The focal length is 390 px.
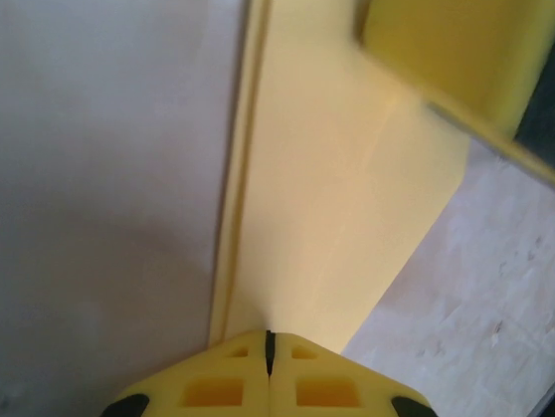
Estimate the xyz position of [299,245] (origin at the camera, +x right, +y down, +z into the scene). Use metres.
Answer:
(0.005, 0.009, 0.095)

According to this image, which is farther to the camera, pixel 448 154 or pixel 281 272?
pixel 448 154

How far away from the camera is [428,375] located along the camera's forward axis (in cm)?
16.1

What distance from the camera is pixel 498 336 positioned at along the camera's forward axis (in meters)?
0.207

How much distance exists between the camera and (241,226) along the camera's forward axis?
0.083 metres

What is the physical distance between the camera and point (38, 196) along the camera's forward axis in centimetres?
5.8

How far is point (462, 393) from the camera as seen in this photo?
19.1cm

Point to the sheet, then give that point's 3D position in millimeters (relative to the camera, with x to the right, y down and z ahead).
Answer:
(333, 218), at (14, 3, 101)

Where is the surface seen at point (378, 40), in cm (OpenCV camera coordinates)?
(2.2, -3.7, 8.7)

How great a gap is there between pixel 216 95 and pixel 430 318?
0.123 metres

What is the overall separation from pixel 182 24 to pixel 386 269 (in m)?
0.091

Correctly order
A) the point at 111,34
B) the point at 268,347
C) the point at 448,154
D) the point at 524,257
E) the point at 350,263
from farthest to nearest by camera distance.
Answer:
the point at 524,257
the point at 448,154
the point at 350,263
the point at 268,347
the point at 111,34

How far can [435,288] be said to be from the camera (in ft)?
0.487

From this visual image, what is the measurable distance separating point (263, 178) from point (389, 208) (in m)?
0.049

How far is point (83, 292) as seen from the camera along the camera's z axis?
0.215 ft

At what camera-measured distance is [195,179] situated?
2.94 inches

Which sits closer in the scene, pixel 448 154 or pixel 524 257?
pixel 448 154
